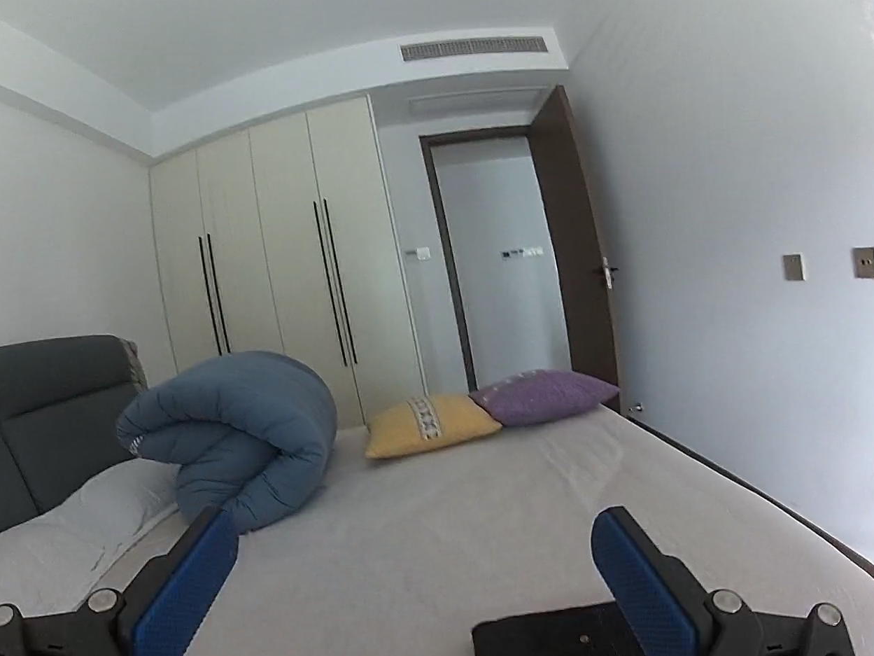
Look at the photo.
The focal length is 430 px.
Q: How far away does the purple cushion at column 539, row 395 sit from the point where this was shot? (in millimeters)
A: 1275 millimeters from the camera.
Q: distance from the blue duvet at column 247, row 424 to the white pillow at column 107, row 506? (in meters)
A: Approximately 0.611 meters.
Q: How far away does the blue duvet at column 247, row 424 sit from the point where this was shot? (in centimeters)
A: Around 96.8 centimeters.
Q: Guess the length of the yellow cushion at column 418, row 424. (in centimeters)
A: Maybe 36.3 centimeters.
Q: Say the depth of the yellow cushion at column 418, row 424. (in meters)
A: The yellow cushion at column 418, row 424 sits about 1.299 meters away.
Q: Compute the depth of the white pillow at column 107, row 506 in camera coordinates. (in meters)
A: Close to 1.026 meters.
